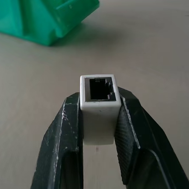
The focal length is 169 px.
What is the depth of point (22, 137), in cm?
11.9
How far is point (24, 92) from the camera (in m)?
0.152
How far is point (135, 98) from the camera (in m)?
0.075
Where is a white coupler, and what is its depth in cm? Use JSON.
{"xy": [99, 105], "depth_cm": 7.3}
